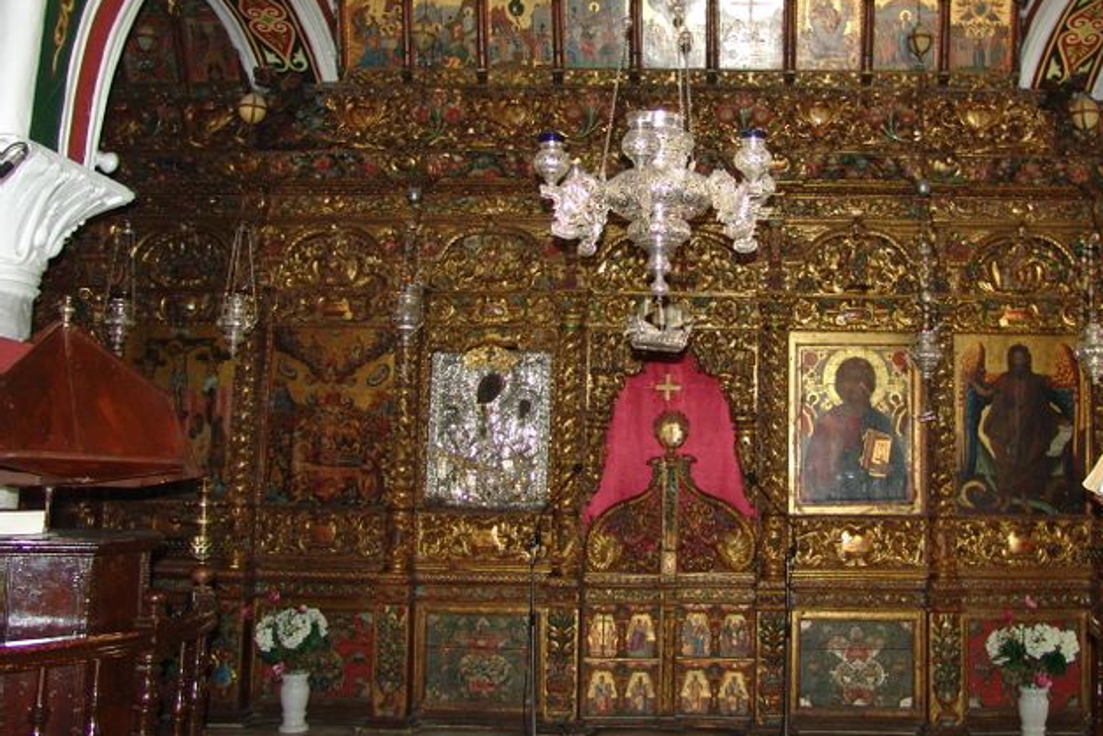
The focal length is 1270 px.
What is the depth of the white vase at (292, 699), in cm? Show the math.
Edge pixels: (294, 671), (294, 735)
Actual span: about 38.5 cm
Span in the image = 735 - 671 = 64 px
Distance from the camera = focal length * actual span / span in the image = 1270 * 38.5 / 64 = 764.0 cm
